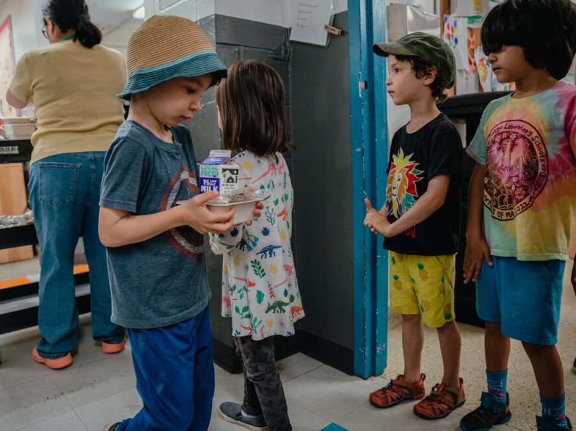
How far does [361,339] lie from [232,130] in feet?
3.36

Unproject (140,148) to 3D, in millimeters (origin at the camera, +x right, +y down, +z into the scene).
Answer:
(-326, -149, 984)

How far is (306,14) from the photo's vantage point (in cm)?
187

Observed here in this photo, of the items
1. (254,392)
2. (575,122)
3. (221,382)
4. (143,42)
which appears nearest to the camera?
(143,42)

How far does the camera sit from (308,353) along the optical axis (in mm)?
2103

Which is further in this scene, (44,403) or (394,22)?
(394,22)

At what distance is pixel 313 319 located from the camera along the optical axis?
206 cm

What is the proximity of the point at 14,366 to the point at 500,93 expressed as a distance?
2576 mm

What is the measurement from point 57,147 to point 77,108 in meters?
0.20

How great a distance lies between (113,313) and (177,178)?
37cm

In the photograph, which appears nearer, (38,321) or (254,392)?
(254,392)

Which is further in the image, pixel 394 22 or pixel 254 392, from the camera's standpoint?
pixel 394 22

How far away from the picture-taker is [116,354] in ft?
7.20

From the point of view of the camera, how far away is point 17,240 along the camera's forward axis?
7.14 feet

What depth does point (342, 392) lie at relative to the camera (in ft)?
5.84

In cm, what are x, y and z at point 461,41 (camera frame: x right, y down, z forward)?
(103, -104, 271)

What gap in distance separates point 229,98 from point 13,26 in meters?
5.25

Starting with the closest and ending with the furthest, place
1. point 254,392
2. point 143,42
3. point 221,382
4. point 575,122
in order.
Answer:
1. point 143,42
2. point 575,122
3. point 254,392
4. point 221,382

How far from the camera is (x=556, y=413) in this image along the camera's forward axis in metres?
1.37

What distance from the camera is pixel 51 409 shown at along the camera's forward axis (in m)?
1.71

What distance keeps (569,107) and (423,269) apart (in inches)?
25.1

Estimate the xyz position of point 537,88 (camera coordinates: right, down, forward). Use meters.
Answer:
(0.69, -0.35, 1.27)

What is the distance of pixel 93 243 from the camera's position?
7.05ft
